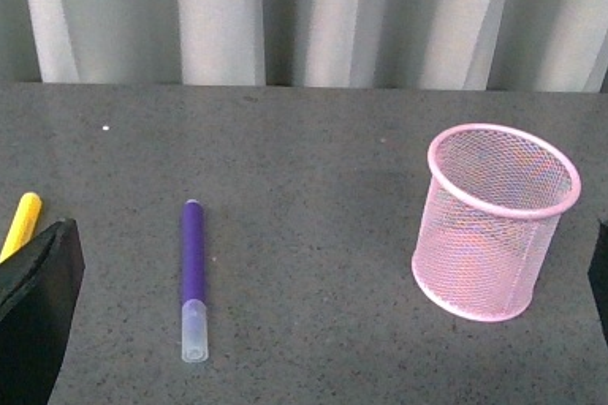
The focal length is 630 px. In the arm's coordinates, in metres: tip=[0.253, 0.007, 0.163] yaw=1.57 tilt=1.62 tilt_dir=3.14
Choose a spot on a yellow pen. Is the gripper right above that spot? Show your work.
Yellow pen: at (21, 223)
Where the gripper would land: below the image
Offset right in the image ≈ -0.182 m
Offset up in the image ≈ 0.284 m
Image right, in the arm's axes = (cos(yaw), sin(yaw)) = (cos(1.57), sin(1.57)) = (0.001, 1.000)
Image up, in the arm's axes = (-sin(yaw), cos(yaw)) = (-1.000, 0.001)
Move = offset right * image right + offset up * image up = -0.182 * (0.001, 1.000) + 0.284 * (-1.000, 0.001) = (-0.284, -0.182) m
Target = tip + move = (0.253, 0.007) + (-0.284, -0.182) = (-0.031, -0.175) m
Distance to move = sqrt((-0.284)^2 + (-0.182)^2) = 0.337 m
Lined up (within 0.02 m)? 0.337 >= 0.02, so no
